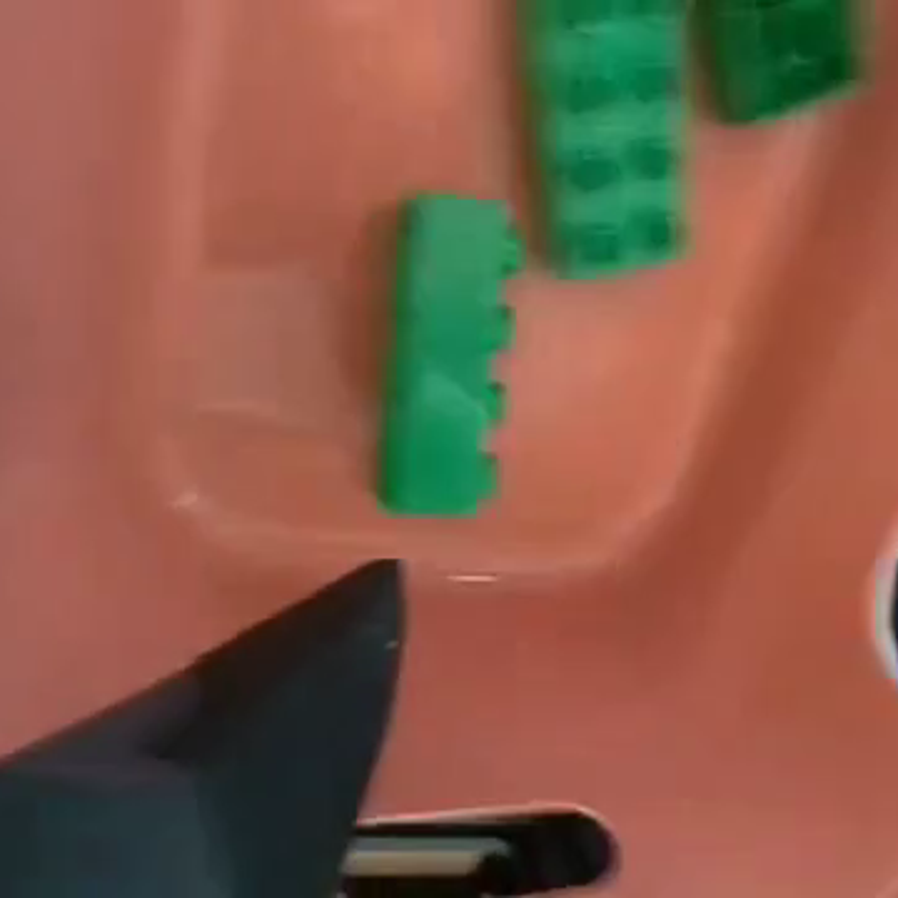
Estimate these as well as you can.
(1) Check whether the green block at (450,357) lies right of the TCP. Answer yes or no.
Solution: No.
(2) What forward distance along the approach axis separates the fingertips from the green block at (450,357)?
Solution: Approximately 3.9 in.
